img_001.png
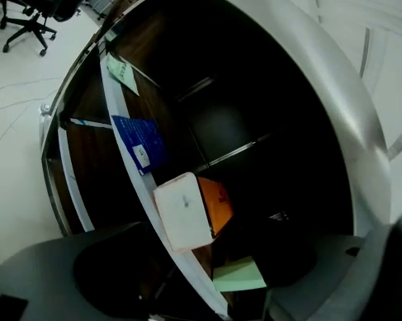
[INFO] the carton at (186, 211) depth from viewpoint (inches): 6
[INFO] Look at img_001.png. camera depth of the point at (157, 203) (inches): 6
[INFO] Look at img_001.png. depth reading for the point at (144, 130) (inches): 8
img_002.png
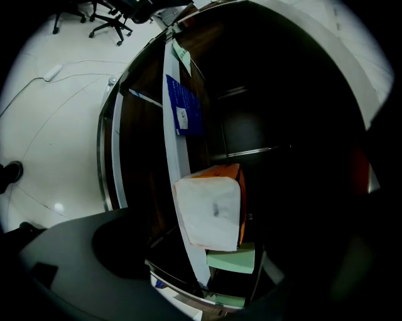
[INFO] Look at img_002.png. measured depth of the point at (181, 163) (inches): 5
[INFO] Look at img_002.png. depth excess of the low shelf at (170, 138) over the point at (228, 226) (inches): 2
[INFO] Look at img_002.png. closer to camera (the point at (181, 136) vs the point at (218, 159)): point at (181, 136)
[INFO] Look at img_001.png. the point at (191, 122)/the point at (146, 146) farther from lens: point at (191, 122)
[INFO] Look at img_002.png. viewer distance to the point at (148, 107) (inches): 16
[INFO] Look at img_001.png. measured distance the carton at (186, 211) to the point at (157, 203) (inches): 2
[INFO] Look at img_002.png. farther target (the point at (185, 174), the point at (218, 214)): point at (185, 174)
